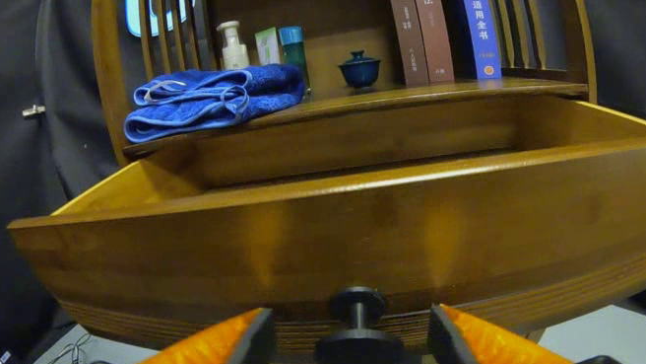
Point to the small blue cup, then give the depth in metres.
(360, 71), 0.481 metres
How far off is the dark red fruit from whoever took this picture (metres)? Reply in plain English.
I don't see the dark red fruit anywhere in the frame.
Find the drawer and give the pixel.
(365, 224)
which one closer to camera, point (242, 96) or point (616, 109)? Reply in plain English.
Point (242, 96), by the look of it.
